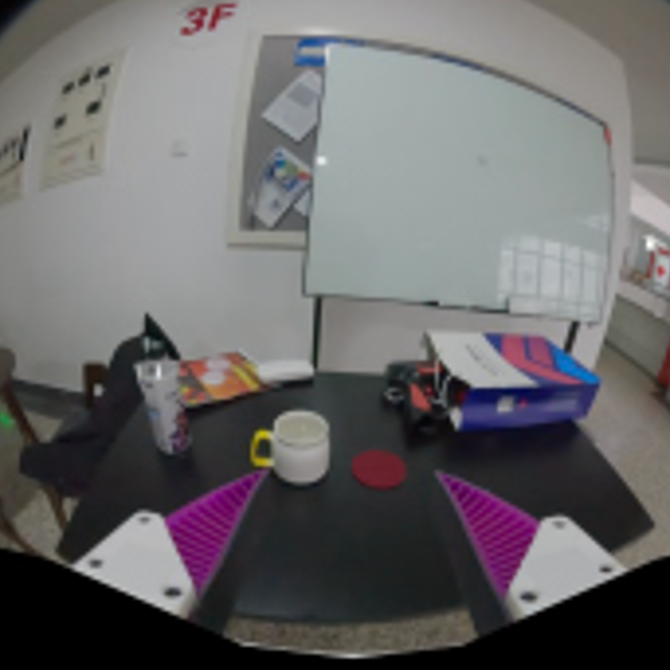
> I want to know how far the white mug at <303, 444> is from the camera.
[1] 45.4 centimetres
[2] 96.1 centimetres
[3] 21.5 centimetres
[1]
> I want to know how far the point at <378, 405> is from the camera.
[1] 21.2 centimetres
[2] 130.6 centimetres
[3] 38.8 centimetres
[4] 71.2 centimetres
[4]
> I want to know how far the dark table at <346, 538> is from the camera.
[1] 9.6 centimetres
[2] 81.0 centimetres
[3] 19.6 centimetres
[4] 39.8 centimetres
[4]
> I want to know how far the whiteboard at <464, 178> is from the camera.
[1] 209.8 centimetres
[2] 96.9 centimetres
[2]
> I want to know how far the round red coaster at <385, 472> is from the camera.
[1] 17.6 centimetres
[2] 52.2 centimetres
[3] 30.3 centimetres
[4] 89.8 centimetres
[2]
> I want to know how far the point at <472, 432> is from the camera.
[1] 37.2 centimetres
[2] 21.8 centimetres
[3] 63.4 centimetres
[3]
